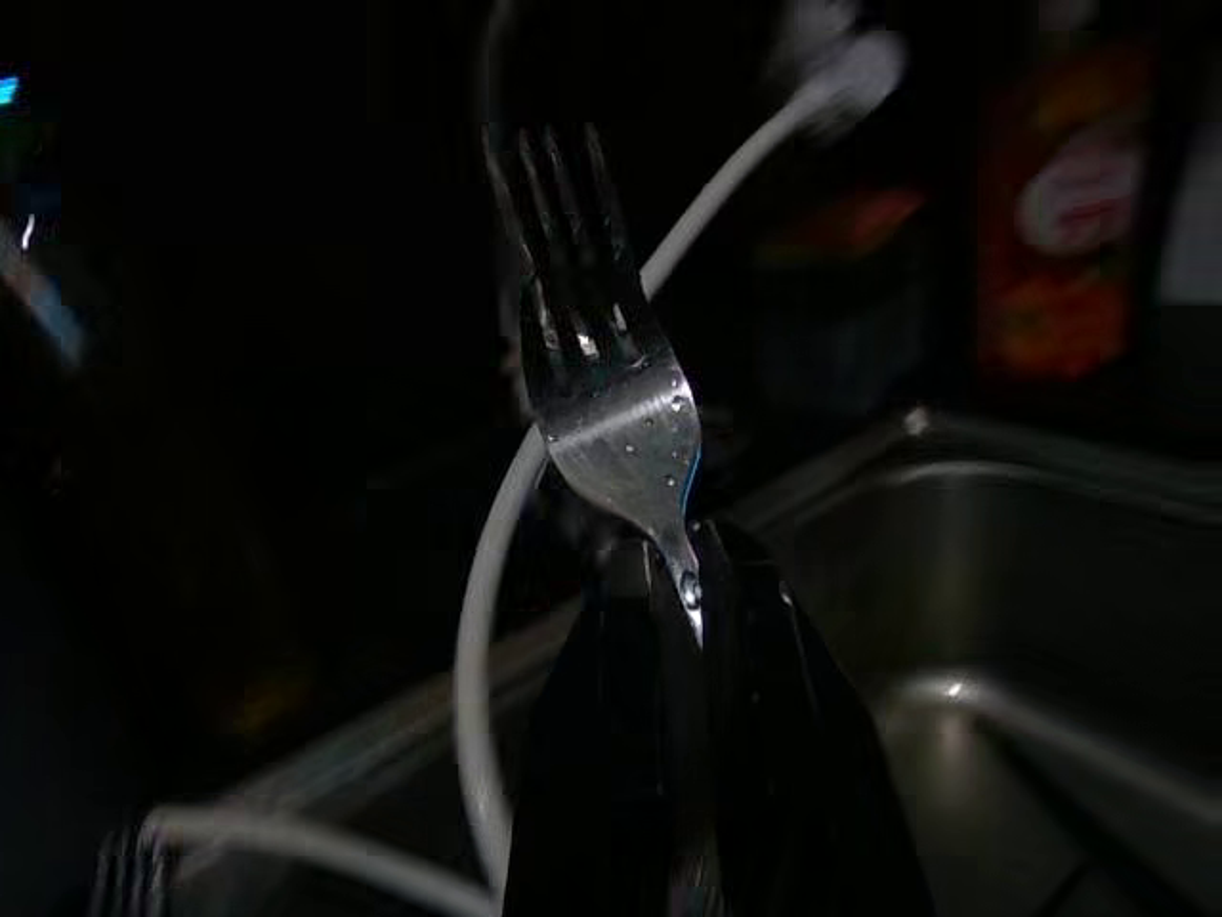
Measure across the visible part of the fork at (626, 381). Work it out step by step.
Real span ≈ 2.3 cm
Endpoints: (537, 415), (678, 363)
Span in pixels = √((678 − 537)² + (415 − 363)²) = 150 px
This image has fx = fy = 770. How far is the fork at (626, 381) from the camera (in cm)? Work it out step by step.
Distance from the camera = focal length × real span / span in pixels = 770 × 2.3 / 150 = 11.8 cm
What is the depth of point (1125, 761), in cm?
48.2
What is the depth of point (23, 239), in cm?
27.6
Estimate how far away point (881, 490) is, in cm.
52.3
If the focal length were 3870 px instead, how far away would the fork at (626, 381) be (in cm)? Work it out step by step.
Distance from the camera = focal length × real span / span in pixels = 3870 × 2.3 / 150 = 59.3 cm
